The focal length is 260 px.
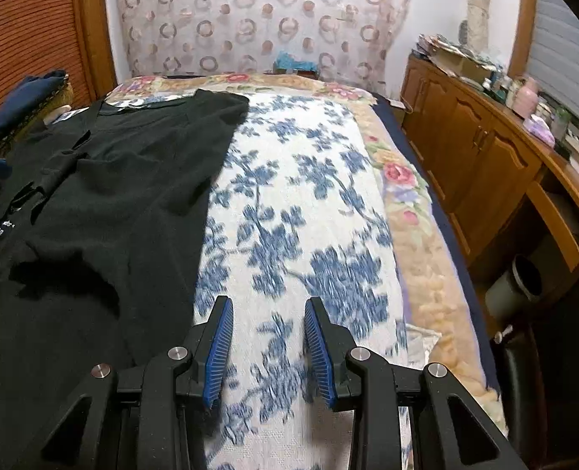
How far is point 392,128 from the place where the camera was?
3.095ft

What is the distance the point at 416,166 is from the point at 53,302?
82.1cm

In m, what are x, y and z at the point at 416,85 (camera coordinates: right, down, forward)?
(0.833, -0.951, 1.365)

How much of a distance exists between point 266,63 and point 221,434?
196.6 centimetres

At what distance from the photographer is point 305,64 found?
1498mm

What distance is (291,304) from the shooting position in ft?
0.413

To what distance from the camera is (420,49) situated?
1243 millimetres

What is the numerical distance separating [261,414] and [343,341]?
0.155 feet

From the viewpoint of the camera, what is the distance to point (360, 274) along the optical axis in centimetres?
14.0

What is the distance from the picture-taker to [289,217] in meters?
0.163

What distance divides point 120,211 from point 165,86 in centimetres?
124.6

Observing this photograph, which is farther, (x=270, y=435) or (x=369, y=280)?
(x=369, y=280)

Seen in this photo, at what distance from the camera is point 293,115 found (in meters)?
0.262

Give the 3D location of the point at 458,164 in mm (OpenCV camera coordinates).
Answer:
(776, -322, 1003)

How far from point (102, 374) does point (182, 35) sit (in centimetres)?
208.5

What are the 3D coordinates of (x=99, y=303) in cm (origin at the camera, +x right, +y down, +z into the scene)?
(-10.0, 3.7, 11.1)

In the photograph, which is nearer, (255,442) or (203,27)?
(255,442)

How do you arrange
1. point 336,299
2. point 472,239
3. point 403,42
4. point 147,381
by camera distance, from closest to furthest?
1. point 147,381
2. point 336,299
3. point 472,239
4. point 403,42

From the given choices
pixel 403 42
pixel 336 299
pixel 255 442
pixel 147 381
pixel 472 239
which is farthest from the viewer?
pixel 403 42

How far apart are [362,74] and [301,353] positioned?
6.260ft

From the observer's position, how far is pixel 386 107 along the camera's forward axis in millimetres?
1103

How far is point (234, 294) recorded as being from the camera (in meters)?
0.126
